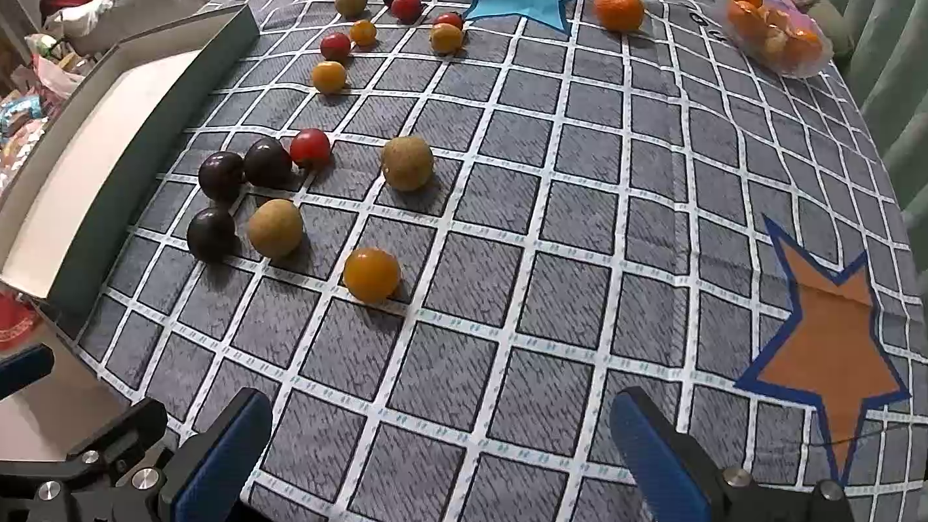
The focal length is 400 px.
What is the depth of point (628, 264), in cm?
16.3
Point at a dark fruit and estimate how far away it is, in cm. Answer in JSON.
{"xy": [269, 165], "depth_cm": 19.2}
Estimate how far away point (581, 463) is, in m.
0.131
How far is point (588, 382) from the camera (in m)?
0.144
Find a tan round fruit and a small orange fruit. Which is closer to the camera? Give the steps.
Tan round fruit: at (407, 162), depth ~ 17.6 cm
Small orange fruit: at (618, 8), depth ~ 22.5 cm
Depths: 17.6 < 22.5
Answer: tan round fruit
